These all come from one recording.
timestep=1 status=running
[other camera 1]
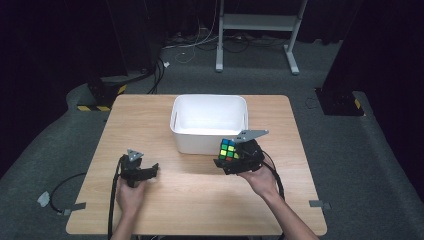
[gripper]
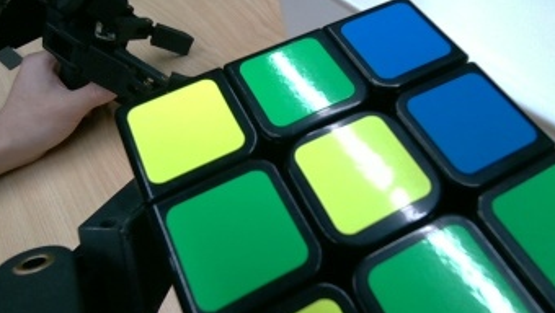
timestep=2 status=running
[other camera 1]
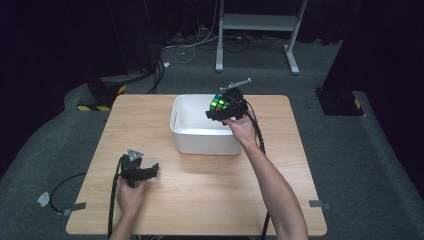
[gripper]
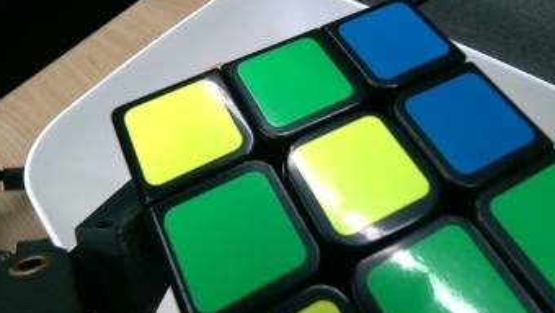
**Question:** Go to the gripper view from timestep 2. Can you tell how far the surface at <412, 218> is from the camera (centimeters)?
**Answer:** 6.2 cm

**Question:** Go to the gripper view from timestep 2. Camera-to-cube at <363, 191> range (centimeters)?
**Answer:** 6.5 cm

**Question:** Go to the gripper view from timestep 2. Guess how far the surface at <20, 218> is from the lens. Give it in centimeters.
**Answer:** 34.0 cm

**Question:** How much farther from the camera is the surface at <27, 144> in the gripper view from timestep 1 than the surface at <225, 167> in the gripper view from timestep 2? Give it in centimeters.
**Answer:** 24.1 cm

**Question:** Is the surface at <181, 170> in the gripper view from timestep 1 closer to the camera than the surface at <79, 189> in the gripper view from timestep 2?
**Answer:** Yep

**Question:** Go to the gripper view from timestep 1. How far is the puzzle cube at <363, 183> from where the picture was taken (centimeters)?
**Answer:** 6.6 cm

